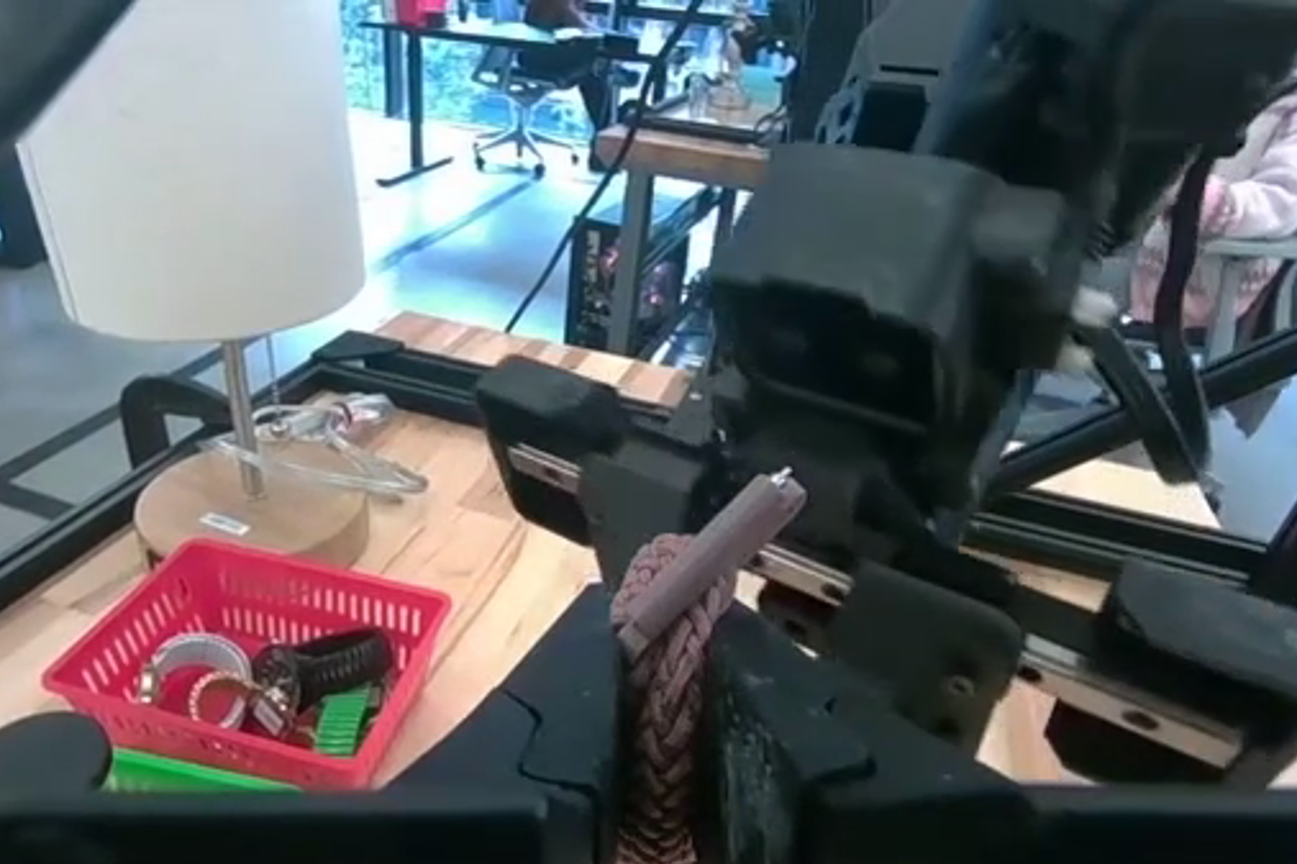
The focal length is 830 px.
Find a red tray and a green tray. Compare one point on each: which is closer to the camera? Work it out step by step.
Red tray: at (257, 598), depth: about 45.0 cm
Green tray: at (173, 770), depth: about 32.5 cm
Comparison: 32.5 < 45.0
Answer: green tray
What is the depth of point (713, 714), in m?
0.081
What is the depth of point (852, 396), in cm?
16.8
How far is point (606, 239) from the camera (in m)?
2.508
